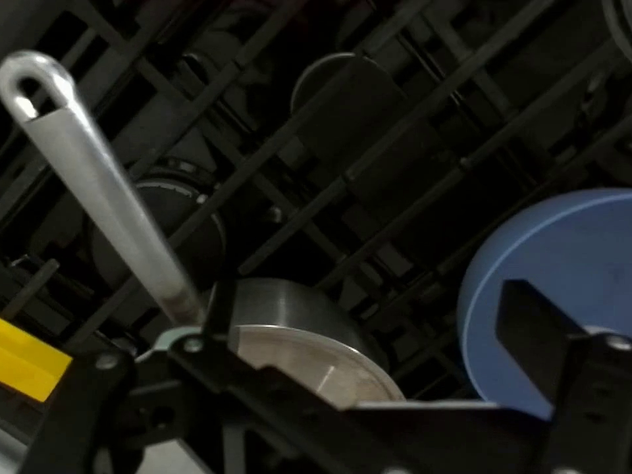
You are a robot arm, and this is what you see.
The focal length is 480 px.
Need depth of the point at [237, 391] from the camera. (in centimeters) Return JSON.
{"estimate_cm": 9.0}
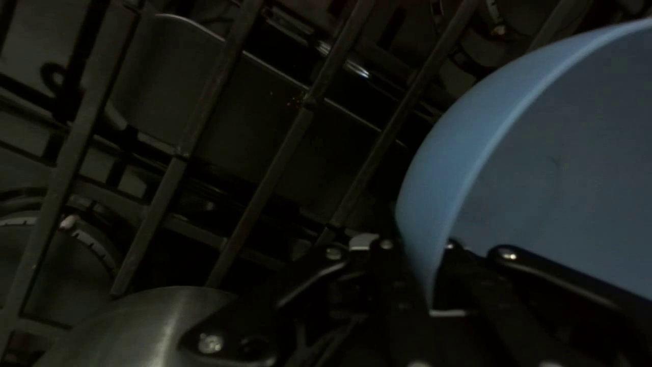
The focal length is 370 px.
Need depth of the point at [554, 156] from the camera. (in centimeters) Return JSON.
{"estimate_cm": 20.7}
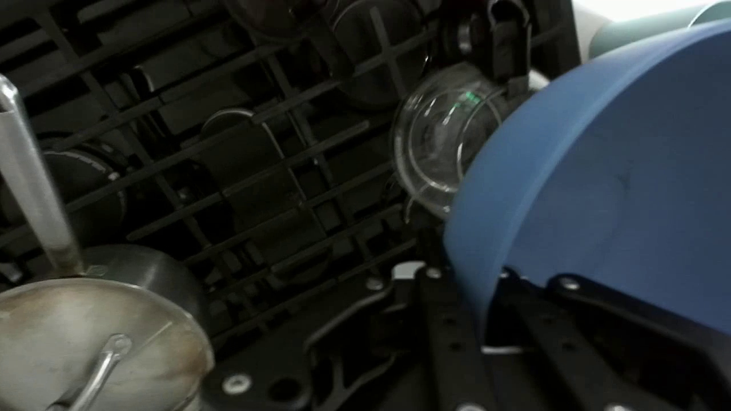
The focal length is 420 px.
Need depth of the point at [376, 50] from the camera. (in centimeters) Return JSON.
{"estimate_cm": 40.5}
